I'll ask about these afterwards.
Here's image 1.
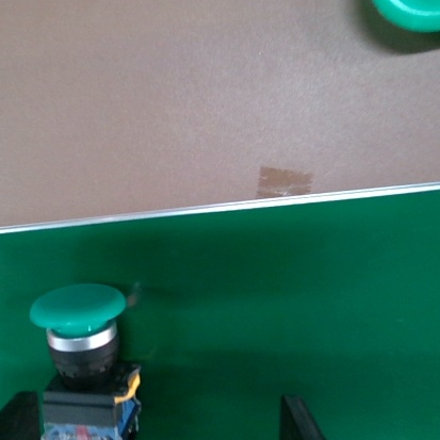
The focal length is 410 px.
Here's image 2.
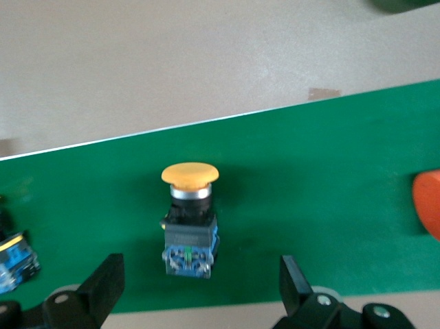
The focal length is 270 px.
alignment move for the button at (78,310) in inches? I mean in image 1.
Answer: left by 1.4 / up by 1.4
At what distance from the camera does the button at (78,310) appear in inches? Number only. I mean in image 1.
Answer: 6.7
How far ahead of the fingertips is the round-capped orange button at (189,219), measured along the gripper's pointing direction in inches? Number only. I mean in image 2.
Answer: 0.5
